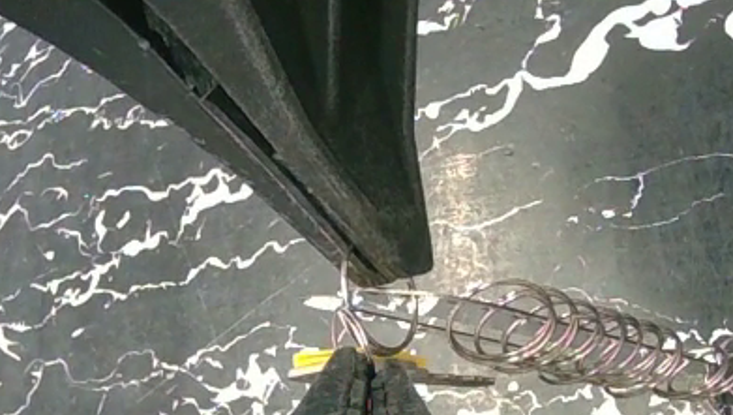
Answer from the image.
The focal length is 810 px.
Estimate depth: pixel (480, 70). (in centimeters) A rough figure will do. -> approx. 34 centimeters
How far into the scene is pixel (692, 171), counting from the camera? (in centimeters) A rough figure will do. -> approx. 28 centimeters
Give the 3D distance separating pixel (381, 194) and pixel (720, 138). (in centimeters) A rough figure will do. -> approx. 18 centimeters
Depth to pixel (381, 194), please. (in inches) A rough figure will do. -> approx. 6 inches
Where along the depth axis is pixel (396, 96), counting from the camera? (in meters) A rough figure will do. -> approx. 0.16 meters
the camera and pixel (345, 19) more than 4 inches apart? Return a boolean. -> true
